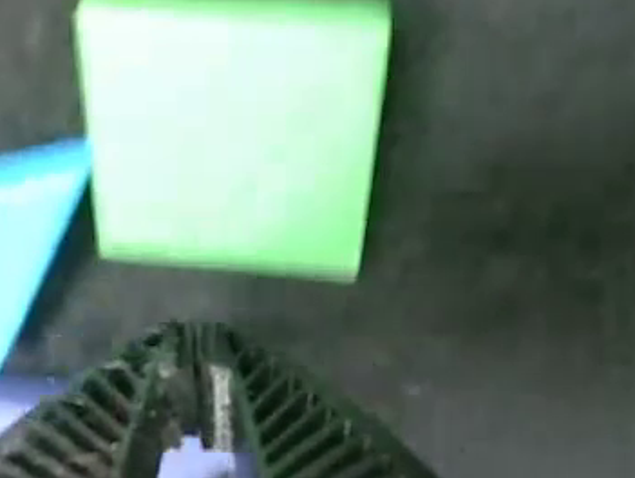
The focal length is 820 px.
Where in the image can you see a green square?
(230, 124)

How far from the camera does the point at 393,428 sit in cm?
14.2

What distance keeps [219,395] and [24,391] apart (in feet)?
0.135

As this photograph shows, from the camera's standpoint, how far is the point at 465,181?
11.5cm

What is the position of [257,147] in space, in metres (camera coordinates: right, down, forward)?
(-0.007, -0.011, 0.101)

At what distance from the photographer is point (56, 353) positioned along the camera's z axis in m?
0.135

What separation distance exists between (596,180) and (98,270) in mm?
73

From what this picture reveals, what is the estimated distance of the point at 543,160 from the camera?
11.3cm

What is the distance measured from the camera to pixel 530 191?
116 millimetres

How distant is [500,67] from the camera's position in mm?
106

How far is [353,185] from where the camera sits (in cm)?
10.4

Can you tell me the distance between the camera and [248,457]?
0.338 feet

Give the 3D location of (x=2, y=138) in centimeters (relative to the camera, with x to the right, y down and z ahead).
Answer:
(-4.5, -1.4, 11.3)

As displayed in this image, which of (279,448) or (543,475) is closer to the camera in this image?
(279,448)

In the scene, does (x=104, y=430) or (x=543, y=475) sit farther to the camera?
(x=543, y=475)

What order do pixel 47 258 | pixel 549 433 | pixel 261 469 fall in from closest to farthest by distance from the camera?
pixel 261 469 → pixel 47 258 → pixel 549 433

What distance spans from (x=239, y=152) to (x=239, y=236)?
0.013 meters

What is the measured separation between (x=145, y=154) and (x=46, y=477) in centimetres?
4.1
